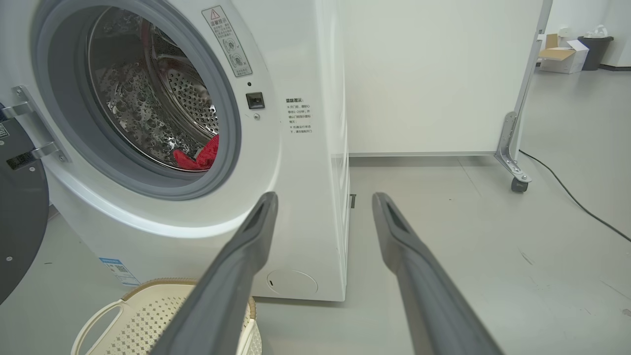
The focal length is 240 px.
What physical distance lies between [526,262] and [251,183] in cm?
67.1

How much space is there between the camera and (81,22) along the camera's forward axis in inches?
12.42

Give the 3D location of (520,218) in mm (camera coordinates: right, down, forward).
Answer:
(606, 66, 689)

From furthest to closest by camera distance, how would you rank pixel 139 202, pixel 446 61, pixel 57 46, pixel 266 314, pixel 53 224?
pixel 53 224 → pixel 446 61 → pixel 266 314 → pixel 139 202 → pixel 57 46

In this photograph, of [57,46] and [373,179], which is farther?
[373,179]

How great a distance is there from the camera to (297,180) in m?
0.357

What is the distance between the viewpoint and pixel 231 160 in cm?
37.0

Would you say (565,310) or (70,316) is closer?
(565,310)

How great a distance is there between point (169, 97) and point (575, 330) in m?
1.127

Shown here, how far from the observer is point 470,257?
605mm

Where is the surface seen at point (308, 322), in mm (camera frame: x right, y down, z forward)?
(-13, 276, 523)

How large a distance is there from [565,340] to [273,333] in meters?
0.567

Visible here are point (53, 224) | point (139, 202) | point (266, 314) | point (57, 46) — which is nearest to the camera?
point (57, 46)

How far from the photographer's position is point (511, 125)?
0.816 metres

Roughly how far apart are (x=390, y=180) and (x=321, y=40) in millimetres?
759

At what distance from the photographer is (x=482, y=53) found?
28.35 inches

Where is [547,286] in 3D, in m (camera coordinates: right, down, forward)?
(0.517, 0.200, 0.510)

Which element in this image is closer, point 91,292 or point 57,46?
point 57,46

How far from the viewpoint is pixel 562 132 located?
1.098 m

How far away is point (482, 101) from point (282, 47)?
32.22 inches

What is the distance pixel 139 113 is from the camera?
641 millimetres

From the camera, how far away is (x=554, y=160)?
2.994 ft

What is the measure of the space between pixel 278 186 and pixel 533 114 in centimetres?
168.9
